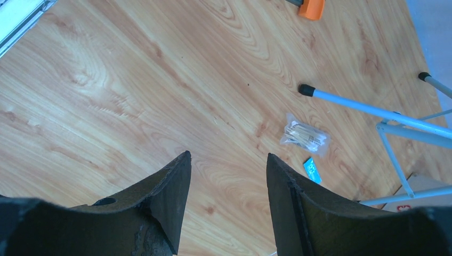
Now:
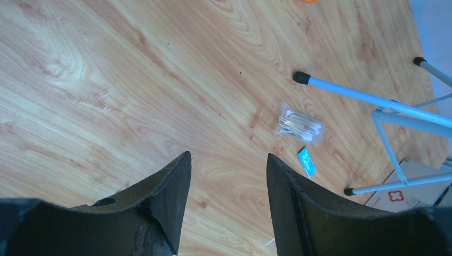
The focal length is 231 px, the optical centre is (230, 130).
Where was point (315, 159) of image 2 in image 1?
[320, 169]
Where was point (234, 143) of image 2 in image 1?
[241, 151]
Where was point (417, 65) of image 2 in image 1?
[422, 80]
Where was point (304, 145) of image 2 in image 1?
[310, 155]
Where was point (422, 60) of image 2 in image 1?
[427, 75]
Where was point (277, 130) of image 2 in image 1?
[283, 140]
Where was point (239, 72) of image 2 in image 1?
[247, 84]
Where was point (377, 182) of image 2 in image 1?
[385, 195]
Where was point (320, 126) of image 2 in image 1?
[325, 137]
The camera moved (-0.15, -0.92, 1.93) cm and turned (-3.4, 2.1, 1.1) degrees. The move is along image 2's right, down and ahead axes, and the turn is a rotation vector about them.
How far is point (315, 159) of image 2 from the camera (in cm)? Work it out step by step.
Same point in image 1: (320, 169)
Lens distortion: small
With the camera's turn undone = (320, 169) rotated by (3.4, -2.1, -1.1) degrees = (310, 153)
Disparity in y = 153 - 159 = -6 px, too small to triangulate
Depth by eye ≈ 49.5 cm
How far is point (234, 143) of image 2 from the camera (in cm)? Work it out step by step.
Same point in image 1: (241, 151)
Lens distortion: small
With the camera's turn undone = (241, 151) rotated by (3.4, -2.1, -1.1) degrees = (233, 137)
Disparity in y = 137 - 143 = -6 px, too small to triangulate
Depth by eye ≈ 38.7 cm
